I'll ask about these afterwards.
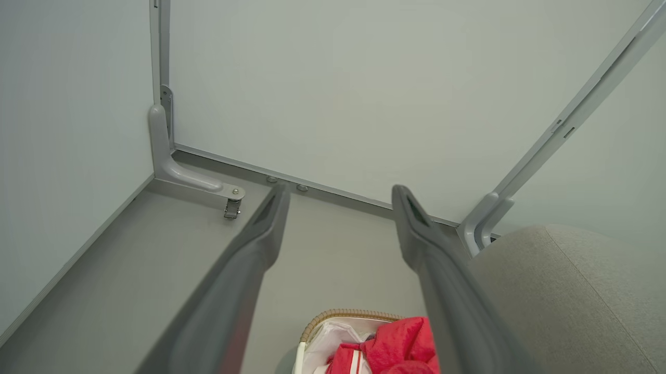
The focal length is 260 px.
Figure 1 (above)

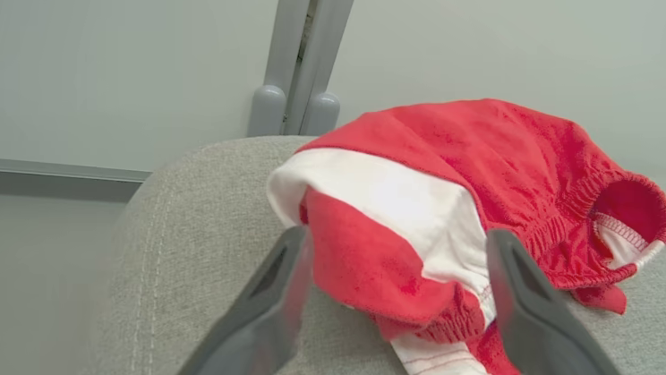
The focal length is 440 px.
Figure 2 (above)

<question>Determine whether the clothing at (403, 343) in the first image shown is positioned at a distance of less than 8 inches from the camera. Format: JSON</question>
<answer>{"value": false}</answer>
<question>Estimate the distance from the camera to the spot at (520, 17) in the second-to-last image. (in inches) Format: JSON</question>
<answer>{"value_in": 20.0}</answer>
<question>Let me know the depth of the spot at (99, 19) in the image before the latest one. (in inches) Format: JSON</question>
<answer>{"value_in": 13.2}</answer>
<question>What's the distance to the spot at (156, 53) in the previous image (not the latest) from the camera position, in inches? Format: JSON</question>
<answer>{"value_in": 19.0}</answer>
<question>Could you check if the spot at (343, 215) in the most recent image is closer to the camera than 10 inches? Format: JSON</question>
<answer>{"value": true}</answer>
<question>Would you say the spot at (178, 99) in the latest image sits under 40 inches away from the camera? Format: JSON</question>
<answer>{"value": true}</answer>
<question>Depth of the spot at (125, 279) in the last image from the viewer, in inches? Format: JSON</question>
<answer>{"value_in": 8.8}</answer>
